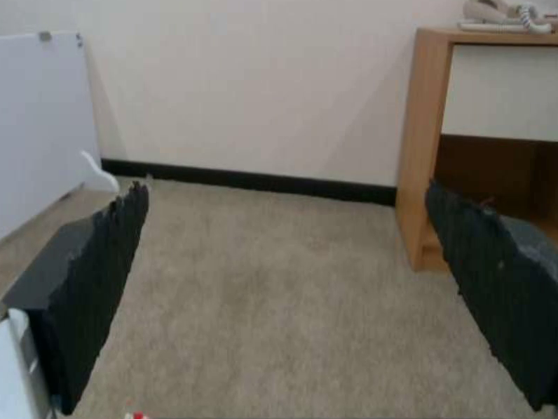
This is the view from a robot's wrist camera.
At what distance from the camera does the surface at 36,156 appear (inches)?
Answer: ~39.2 in
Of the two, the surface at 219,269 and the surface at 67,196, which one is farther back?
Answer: the surface at 67,196
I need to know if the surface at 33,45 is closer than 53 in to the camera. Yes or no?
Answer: yes
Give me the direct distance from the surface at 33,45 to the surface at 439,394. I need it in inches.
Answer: ~48.5 in
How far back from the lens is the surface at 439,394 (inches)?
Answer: ~24.3 in
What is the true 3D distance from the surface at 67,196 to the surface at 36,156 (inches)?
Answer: ~6.5 in
